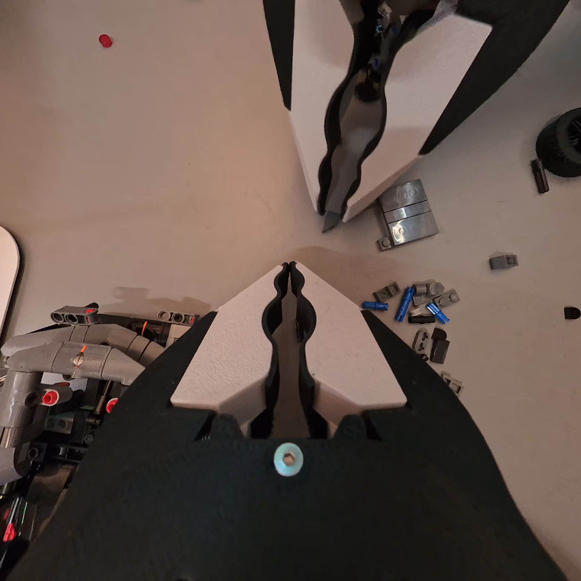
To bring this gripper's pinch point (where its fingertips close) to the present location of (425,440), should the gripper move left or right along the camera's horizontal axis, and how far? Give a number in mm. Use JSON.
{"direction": "right", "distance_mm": 31}

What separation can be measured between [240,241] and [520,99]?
0.759 feet

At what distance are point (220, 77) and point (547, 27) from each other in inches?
7.45

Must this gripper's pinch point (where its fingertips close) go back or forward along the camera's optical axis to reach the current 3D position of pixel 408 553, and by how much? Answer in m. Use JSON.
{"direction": "back", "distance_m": 0.113}

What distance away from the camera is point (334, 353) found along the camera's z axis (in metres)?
0.077

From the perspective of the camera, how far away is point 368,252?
17.1 cm

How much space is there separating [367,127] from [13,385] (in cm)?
25.4

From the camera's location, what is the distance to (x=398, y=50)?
85 mm

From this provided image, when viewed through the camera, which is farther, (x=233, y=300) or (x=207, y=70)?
(x=207, y=70)

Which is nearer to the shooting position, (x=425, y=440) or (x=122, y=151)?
(x=425, y=440)

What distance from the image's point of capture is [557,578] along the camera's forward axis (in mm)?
39

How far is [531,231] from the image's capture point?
0.560ft

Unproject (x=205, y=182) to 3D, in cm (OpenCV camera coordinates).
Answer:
(-6.1, -7.8, 17.6)

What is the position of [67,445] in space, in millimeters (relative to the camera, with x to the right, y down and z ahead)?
(-113, 79, 124)

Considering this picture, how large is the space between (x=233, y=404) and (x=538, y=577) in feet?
0.204

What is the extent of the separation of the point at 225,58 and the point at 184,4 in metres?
0.056

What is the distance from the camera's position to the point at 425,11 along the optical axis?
0.092 meters

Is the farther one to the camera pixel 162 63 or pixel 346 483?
pixel 162 63

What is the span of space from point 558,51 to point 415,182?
154 mm

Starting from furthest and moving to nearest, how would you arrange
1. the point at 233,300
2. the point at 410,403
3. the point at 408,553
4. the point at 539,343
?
the point at 539,343 → the point at 233,300 → the point at 410,403 → the point at 408,553

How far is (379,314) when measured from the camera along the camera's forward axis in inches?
6.57

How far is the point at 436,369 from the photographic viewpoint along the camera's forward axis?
16.3cm

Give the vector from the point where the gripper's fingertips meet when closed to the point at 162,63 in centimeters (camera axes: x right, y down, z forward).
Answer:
(-9.7, -15.6, 3.2)

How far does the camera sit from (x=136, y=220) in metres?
0.174

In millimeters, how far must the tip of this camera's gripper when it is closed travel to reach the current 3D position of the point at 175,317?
79

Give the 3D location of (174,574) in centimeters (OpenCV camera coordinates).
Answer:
(-1.7, 4.3, 3.7)

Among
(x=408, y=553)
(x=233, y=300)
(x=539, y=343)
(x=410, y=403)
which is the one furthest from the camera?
(x=539, y=343)
